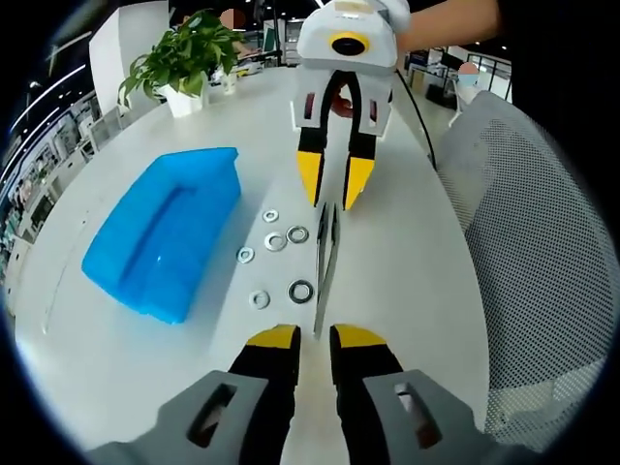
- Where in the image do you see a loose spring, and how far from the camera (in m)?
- I don't see the loose spring anywhere in the frame.
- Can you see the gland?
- no
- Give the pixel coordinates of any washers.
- (274, 240)
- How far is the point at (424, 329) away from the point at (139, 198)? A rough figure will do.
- 0.30 meters
